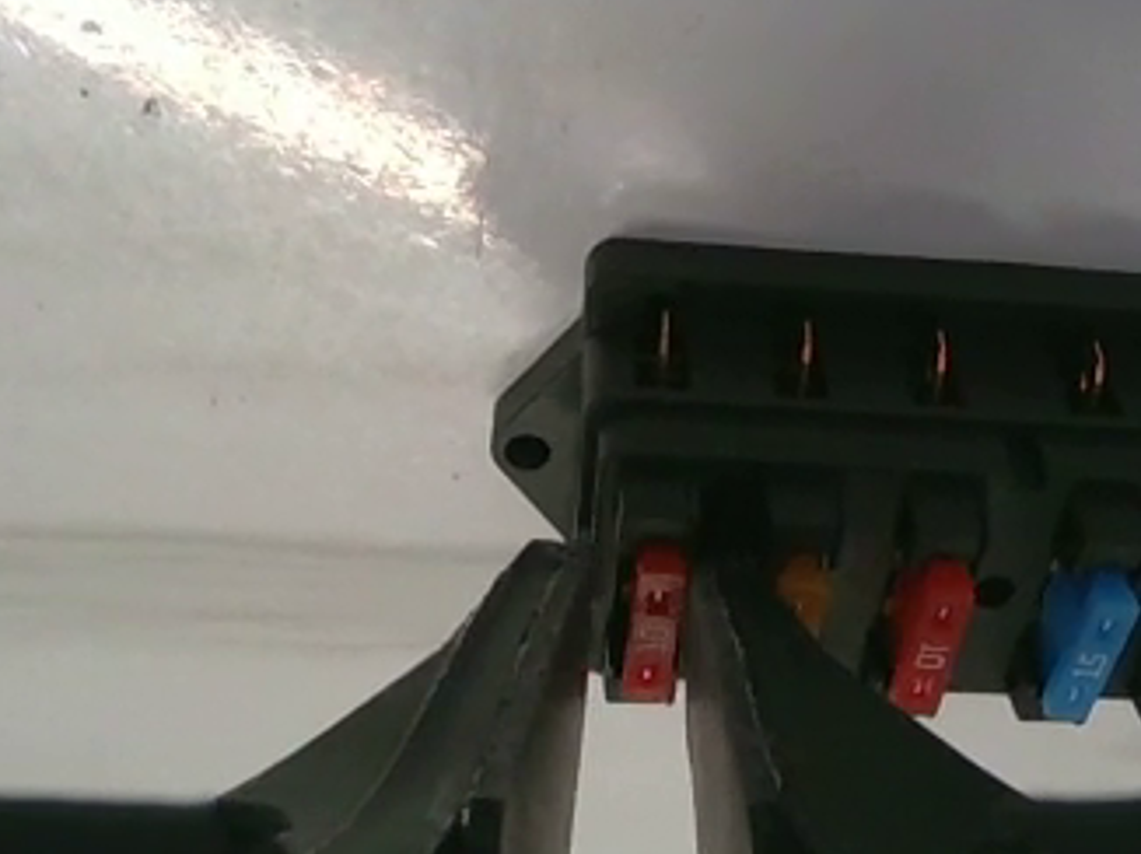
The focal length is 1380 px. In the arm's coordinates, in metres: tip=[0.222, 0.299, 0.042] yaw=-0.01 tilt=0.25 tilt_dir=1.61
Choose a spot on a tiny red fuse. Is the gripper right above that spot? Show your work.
Tiny red fuse: at (663, 572)
Spot straight below the gripper: (608, 574)
Offset right in the picture ≈ 0.007 m
Offset up in the picture ≈ 0.006 m
Picture right, in the arm's axes = (cos(yaw), sin(yaw)) = (cos(-0.01), sin(-0.01)) = (1.000, -0.010)
Picture up, in the arm's axes = (-sin(yaw), cos(yaw)) = (0.010, 1.000)
Move = offset right × picture right + offset up × picture up = 0.007 × (1.000, -0.010) + 0.006 × (0.010, 1.000) = (0.007, 0.006) m
New position = tip + move = (0.222, 0.299) + (0.007, 0.006) = (0.229, 0.305) m
Length of the move = √(0.007² + 0.006²) = 0.009 m
Lined up (within 0.02 m)? 0.009 < 0.02, so yes
